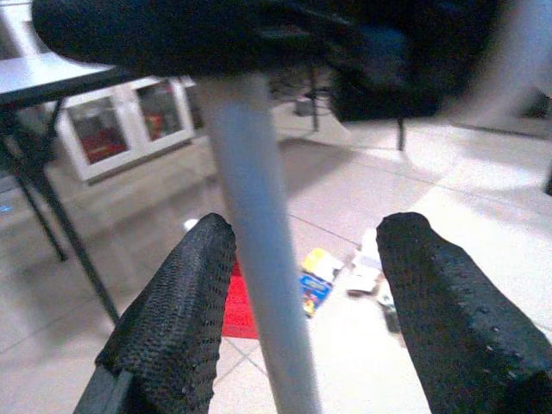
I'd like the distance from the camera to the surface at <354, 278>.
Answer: 1092 millimetres
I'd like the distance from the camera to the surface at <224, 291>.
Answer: 86 millimetres
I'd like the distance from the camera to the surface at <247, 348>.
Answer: 946 millimetres
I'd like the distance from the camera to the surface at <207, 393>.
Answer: 76 millimetres
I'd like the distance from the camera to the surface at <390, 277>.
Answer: 91 millimetres
